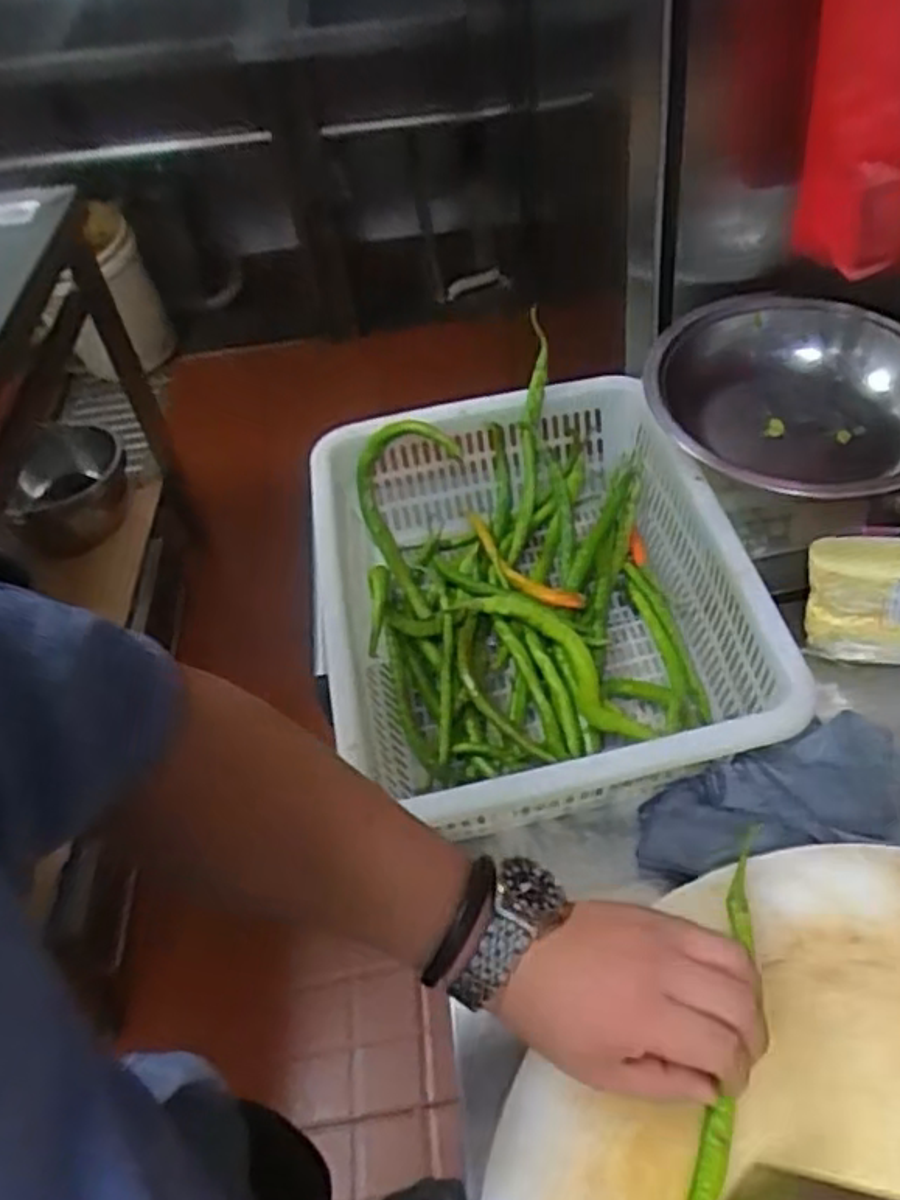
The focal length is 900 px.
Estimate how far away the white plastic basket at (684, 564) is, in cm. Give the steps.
Opposite edges: (315, 662), (748, 554)
Real size ≈ 35.5 cm
Size in the image = √((748 - 315)² + (662 - 554)²) = 446 px
Depth = focal length × real size / size in the image = 900 × 35.5 / 446 = 71.6 cm
